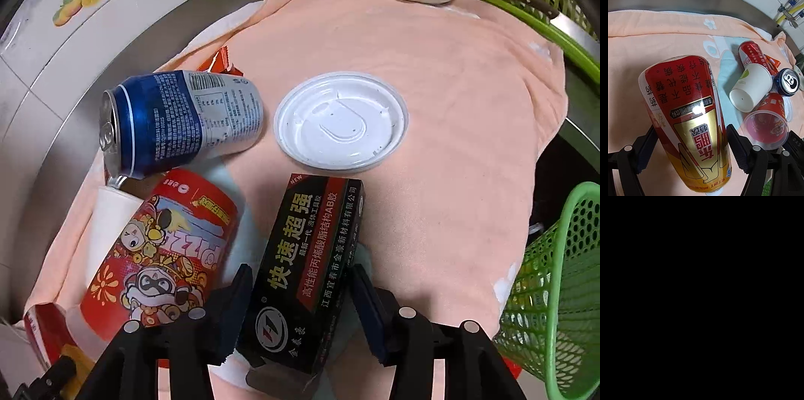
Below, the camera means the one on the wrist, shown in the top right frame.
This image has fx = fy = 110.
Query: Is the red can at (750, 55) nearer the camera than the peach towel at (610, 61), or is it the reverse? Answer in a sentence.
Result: From the camera's viewpoint, the closer of the red can at (750, 55) and the peach towel at (610, 61) is the peach towel.
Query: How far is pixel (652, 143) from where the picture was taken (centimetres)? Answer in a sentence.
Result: Seen from the camera, pixel (652, 143) lies at a depth of 8.8cm.
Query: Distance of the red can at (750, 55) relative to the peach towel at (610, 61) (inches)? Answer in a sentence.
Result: The red can at (750, 55) lies at a distance from the peach towel at (610, 61) of about 11.2in.
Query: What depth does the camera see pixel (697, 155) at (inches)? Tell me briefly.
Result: Pixel (697, 155) sits 3.2in from the camera.
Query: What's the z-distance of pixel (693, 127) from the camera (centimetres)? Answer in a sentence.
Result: Relative to the camera, pixel (693, 127) sits at a depth of 8.1cm.
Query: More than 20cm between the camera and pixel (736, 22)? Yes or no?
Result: yes
